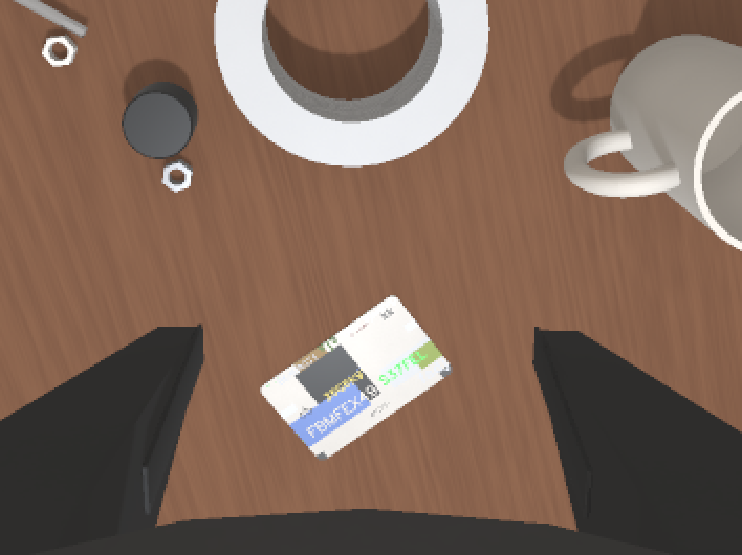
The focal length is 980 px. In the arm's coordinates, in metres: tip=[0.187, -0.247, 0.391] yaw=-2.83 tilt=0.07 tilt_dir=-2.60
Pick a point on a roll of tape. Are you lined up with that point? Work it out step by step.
Roll of tape: pixel (384, 112)
Where the gripper would land: (323, 32)
Offset right in the picture ≈ 0.025 m
Offset up in the picture ≈ -0.029 m
Picture right, in the arm's axes = (cos(yaw), sin(yaw)) = (cos(-2.83), sin(-2.83)) = (-0.952, -0.307)
Picture up, in the arm's axes = (-sin(yaw), cos(yaw)) = (0.307, -0.952)
Move = offset right × picture right + offset up × picture up = 0.025 × (-0.952, -0.307) + (-0.029) × (0.307, -0.952) = (-0.033, 0.020) m
New position = tip + move = (0.187, -0.247) + (-0.033, 0.020) = (0.154, -0.227) m
Distance to move = √((-0.033)² + 0.020²) = 0.039 m
Lined up (within 0.02 m)? 0.039 ≥ 0.02, so no
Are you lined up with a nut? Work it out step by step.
Nut: pixel (177, 166)
Where the gripper would land: (323, 32)
Offset right in the picture ≈ -0.070 m
Offset up in the picture ≈ -0.063 m
Picture right, in the arm's axes = (cos(yaw), sin(yaw)) = (cos(-2.83), sin(-2.83)) = (-0.952, -0.307)
Picture up, in the arm's axes = (-sin(yaw), cos(yaw)) = (0.307, -0.952)
Move = offset right × picture right + offset up × picture up = -0.070 × (-0.952, -0.307) + (-0.063) × (0.307, -0.952) = (0.047, 0.081) m
New position = tip + move = (0.187, -0.247) + (0.047, 0.081) = (0.234, -0.166) m
Distance to move = √(0.047² + 0.081²) = 0.094 m
Lined up (within 0.02 m)? 0.094 ≥ 0.02, so no
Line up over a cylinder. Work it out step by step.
Cylinder: pixel (160, 120)
Where the gripper would land: (323, 32)
Offset right in the picture ≈ -0.074 m
Offset up in the picture ≈ -0.037 m
Picture right, in the arm's axes = (cos(yaw), sin(yaw)) = (cos(-2.83), sin(-2.83)) = (-0.952, -0.307)
Picture up, in the arm's axes = (-sin(yaw), cos(yaw)) = (0.307, -0.952)
Move = offset right × picture right + offset up × picture up = -0.074 × (-0.952, -0.307) + (-0.037) × (0.307, -0.952) = (0.059, 0.058) m
New position = tip + move = (0.187, -0.247) + (0.059, 0.058) = (0.246, -0.189) m
Distance to move = √(0.059² + 0.058²) = 0.083 m
Lined up before the move (within 0.02 m)? 0.083 ≥ 0.02, so no
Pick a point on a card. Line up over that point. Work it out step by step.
Card: pixel (357, 378)
Where the gripper would land: (323, 32)
Offset right in the picture ≈ 0.016 m
Offset up in the picture ≈ -0.178 m
Picture right, in the arm's axes = (cos(yaw), sin(yaw)) = (cos(-2.83), sin(-2.83)) = (-0.952, -0.307)
Picture up, in the arm's axes = (-sin(yaw), cos(yaw)) = (0.307, -0.952)
Move = offset right × picture right + offset up × picture up = 0.016 × (-0.952, -0.307) + (-0.178) × (0.307, -0.952) = (-0.070, 0.165) m
New position = tip + move = (0.187, -0.247) + (-0.070, 0.165) = (0.117, -0.082) m
Distance to move = √((-0.070)² + 0.165²) = 0.179 m
Lined up before the move (within 0.02 m)? 0.179 ≥ 0.02, so no
